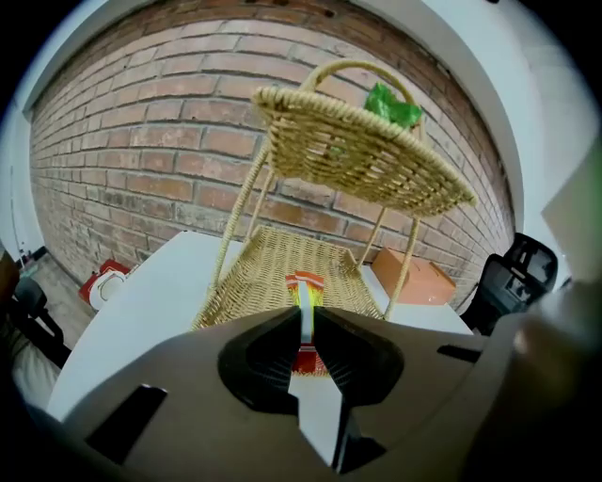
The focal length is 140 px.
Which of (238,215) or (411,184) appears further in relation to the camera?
(238,215)

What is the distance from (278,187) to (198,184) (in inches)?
7.08

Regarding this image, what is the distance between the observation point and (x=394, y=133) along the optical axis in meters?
0.05

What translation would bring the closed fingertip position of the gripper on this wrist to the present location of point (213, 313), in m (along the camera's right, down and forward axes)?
(-0.100, 0.020, 0.009)

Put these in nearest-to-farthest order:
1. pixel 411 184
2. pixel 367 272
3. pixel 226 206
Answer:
pixel 411 184 → pixel 226 206 → pixel 367 272

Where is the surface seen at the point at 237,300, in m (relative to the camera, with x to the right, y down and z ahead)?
(-0.084, 0.077, 0.160)

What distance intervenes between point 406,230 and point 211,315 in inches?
19.57

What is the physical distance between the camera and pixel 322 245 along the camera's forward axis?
32.2 centimetres

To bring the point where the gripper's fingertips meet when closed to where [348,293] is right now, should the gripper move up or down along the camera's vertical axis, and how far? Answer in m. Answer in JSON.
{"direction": "down", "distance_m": 0.045}

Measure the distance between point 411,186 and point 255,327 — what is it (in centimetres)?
12.3

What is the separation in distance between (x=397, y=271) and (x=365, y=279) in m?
0.08

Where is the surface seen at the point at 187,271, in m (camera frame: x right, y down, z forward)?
(-0.200, 0.055, 0.200)

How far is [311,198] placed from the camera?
306 millimetres

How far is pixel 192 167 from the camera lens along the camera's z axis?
238 millimetres

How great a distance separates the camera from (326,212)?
0.33 meters

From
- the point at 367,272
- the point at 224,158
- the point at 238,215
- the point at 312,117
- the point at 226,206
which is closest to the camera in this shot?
the point at 312,117

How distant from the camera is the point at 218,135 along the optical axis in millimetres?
220

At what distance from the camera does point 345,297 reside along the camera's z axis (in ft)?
0.78

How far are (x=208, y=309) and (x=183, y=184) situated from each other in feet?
0.97

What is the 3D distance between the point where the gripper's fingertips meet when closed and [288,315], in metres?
0.03

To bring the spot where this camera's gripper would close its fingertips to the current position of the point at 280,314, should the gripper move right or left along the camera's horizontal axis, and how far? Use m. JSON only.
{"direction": "left", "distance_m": 0.024}

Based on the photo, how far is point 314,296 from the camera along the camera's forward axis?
0.12m

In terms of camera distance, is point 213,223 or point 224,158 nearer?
point 224,158

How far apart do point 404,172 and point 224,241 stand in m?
0.14

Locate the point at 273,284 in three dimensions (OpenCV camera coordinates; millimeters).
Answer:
(-49, 71, 215)

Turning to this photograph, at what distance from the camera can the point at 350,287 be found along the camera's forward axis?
254mm
